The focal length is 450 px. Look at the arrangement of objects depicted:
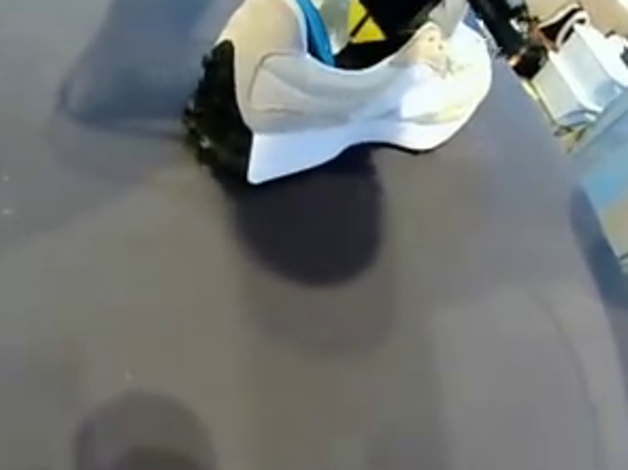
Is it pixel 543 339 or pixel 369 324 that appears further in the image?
pixel 543 339

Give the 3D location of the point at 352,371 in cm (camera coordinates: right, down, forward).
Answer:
(2.2, 7.8, 25.0)

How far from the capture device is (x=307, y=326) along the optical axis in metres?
0.256

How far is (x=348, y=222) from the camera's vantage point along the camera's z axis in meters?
0.305

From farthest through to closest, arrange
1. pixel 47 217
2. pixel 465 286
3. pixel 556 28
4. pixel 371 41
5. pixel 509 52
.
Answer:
pixel 556 28
pixel 465 286
pixel 371 41
pixel 47 217
pixel 509 52

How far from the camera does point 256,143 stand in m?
0.253

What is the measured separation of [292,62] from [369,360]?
17.3 cm

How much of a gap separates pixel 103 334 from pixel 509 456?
0.862ft

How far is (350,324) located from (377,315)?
0.021 m

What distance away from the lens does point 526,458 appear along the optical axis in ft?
0.834

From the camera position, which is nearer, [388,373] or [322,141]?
[388,373]

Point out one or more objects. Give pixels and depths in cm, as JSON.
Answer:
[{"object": "shoe", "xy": [345, 90], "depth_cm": 24.3}, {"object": "table", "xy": [111, 262], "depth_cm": 23.8}]

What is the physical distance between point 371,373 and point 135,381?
134 millimetres

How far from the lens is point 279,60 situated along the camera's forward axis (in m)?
0.220

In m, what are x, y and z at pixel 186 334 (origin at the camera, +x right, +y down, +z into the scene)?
(-0.069, 0.052, 0.231)

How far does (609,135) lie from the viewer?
0.703 metres

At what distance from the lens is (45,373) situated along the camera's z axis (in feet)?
0.639

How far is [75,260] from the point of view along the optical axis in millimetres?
231
